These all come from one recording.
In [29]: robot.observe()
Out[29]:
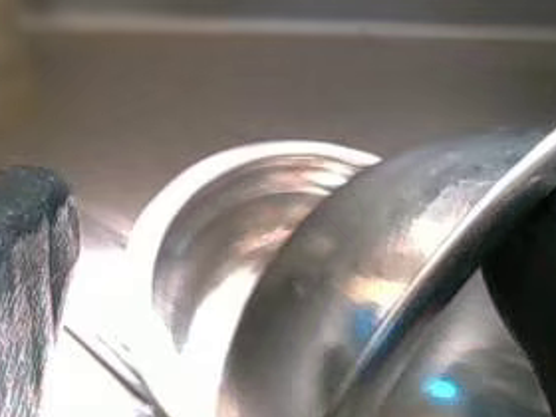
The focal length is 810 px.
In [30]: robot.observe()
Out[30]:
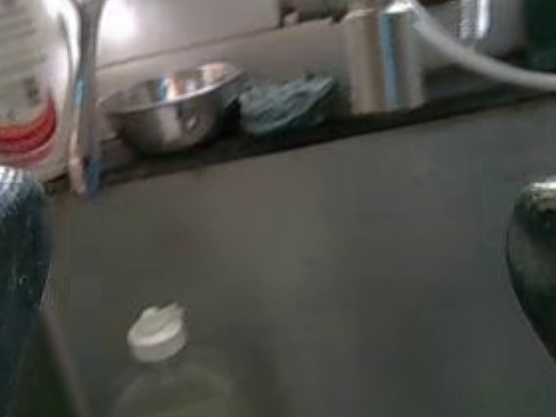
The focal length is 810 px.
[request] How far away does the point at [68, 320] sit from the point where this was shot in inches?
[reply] approx. 18.2 inches
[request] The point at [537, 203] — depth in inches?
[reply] approx. 3.7 inches
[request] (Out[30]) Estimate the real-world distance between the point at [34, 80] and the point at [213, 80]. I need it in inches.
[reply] approx. 4.0 inches
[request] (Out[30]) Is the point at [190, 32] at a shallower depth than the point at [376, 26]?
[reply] no
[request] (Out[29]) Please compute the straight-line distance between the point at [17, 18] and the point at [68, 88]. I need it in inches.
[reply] approx. 1.8 inches
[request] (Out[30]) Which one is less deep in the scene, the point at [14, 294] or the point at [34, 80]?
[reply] the point at [14, 294]
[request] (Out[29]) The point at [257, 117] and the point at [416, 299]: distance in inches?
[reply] approx. 12.2 inches
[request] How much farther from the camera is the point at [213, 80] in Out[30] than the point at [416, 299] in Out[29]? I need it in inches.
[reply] 15.0 inches
